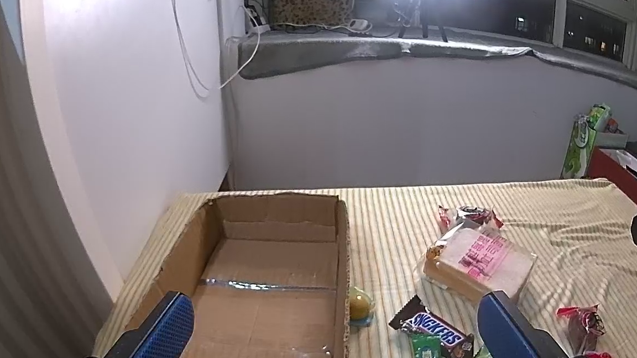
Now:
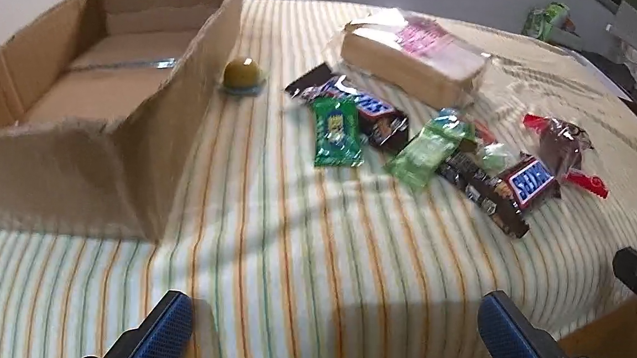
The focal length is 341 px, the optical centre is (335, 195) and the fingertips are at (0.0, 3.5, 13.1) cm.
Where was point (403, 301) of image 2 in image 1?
out of view
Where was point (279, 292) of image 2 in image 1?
out of view
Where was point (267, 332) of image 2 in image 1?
out of view
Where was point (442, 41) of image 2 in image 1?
[500, 255]
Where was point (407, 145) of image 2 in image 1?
out of view
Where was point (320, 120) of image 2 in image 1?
[417, 353]
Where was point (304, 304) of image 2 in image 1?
out of view
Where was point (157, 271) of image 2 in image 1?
out of view
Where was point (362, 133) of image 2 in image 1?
[443, 356]
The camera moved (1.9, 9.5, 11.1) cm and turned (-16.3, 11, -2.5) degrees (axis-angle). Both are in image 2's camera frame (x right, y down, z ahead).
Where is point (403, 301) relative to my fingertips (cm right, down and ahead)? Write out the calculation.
Same point in image 1: out of view, so can't triangulate
Estimated depth ~ 12.8 cm
Right of the camera ~ 2.7 cm
Down from the camera ~ 4.2 cm
Offset = (right, down, depth) - fingertips = (2.7, 4.2, 12.8) - (0.0, 3.5, 13.1) = (2.7, 0.7, -0.3) cm
Would the fingertips close on that exact spot? maybe
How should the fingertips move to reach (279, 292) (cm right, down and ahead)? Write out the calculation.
Same point in image 1: out of view, so can't triangulate
Estimated depth ~ 12.2 cm
Right of the camera ~ -2.1 cm
Down from the camera ~ 3.6 cm
Offset = (right, down, depth) - fingertips = (-2.1, 3.6, 12.2) - (0.0, 3.5, 13.1) = (-2.1, 0.1, -0.9) cm
Would the fingertips close on that exact spot? maybe
